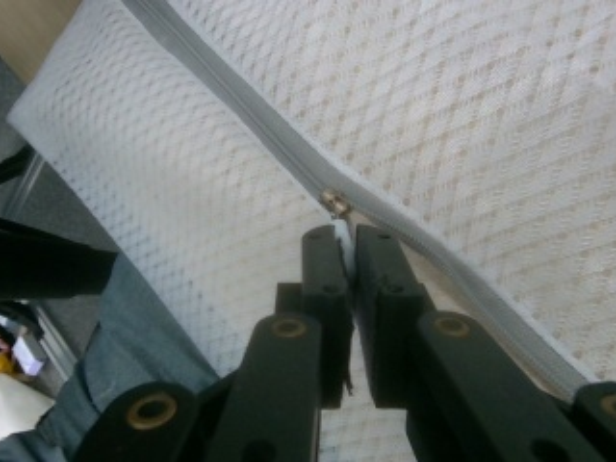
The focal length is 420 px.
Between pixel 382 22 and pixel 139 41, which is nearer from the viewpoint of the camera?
pixel 382 22

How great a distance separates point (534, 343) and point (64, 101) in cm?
23.1

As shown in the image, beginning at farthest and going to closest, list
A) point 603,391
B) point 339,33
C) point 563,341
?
1. point 339,33
2. point 563,341
3. point 603,391

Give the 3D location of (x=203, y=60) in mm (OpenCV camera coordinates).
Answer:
(-47, -76, 187)

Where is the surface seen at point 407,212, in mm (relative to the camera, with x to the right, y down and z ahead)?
(36, -7, 151)

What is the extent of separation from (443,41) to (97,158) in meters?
0.16

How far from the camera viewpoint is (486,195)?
144 mm

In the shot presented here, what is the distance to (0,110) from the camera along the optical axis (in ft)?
4.09

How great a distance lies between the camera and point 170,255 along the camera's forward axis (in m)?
0.19

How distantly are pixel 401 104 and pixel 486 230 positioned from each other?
0.178 feet

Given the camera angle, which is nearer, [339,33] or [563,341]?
[563,341]

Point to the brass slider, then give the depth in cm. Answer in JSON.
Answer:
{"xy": [337, 203], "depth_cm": 14.8}

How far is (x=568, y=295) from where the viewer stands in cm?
13.4

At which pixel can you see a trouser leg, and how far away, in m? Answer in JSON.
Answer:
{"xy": [120, 337], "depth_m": 0.253}

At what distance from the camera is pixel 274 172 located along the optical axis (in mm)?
170

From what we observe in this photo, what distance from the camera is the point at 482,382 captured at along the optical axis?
0.189 ft

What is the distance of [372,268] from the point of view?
8.6 cm

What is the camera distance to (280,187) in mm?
168

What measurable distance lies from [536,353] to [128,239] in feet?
0.58
